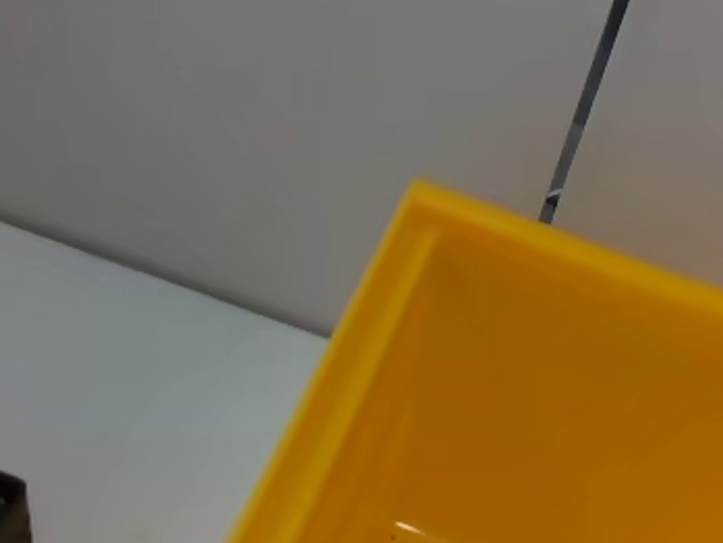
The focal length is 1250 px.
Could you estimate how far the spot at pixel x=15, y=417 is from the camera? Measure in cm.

37.1

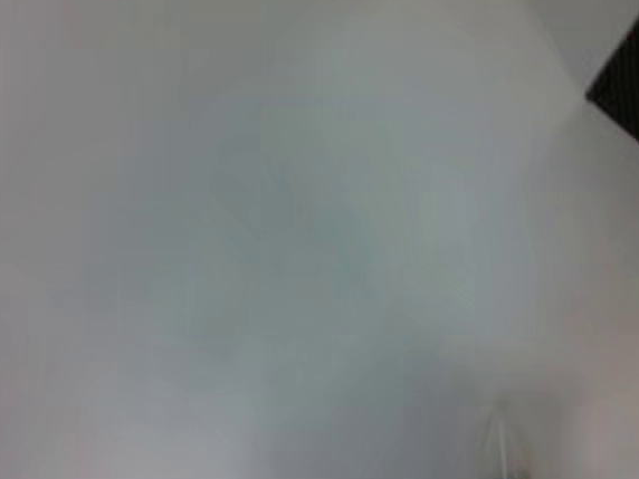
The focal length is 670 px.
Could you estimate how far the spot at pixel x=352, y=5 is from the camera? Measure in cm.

22.9

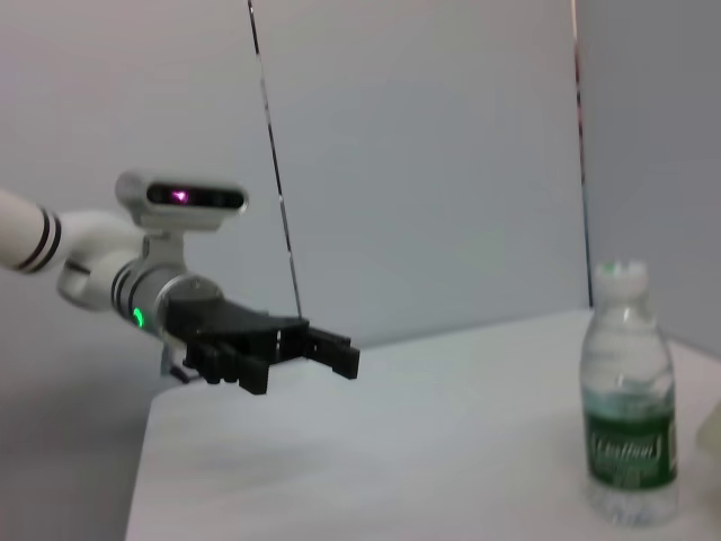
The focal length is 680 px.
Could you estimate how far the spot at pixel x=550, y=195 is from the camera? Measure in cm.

91.2

